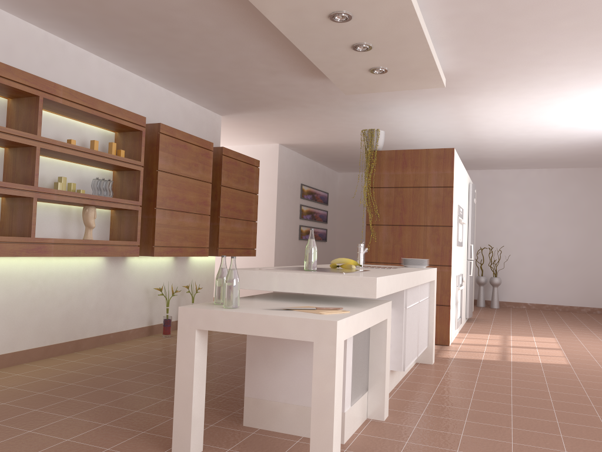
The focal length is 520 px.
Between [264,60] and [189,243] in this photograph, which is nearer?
[264,60]

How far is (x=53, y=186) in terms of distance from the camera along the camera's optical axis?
3.97 m

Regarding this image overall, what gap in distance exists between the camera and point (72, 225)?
13.6ft

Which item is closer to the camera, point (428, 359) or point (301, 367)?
point (301, 367)

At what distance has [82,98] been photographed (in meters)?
3.83

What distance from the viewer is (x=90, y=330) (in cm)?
445

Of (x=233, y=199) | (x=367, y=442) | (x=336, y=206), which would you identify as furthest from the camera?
(x=336, y=206)

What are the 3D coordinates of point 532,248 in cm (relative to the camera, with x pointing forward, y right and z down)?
(930, 413, 40)

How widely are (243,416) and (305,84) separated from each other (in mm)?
3325

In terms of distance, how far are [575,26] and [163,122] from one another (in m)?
3.73

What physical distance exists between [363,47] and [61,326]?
10.4 ft

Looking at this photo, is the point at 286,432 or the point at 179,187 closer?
the point at 286,432

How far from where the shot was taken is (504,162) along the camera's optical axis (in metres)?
8.79

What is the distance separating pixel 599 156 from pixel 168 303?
6.77 metres

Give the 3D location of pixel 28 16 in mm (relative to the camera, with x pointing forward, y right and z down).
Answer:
(3711, -1940, -1492)

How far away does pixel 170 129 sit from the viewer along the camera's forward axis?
15.8ft

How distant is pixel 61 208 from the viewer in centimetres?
404

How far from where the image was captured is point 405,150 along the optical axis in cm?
549

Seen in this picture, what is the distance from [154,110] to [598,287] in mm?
7807

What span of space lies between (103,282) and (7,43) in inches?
79.6

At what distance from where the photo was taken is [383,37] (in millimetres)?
3507

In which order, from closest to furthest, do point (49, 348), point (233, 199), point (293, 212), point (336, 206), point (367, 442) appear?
point (367, 442), point (49, 348), point (233, 199), point (293, 212), point (336, 206)

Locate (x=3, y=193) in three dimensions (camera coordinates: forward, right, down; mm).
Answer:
(3253, -1858, -200)
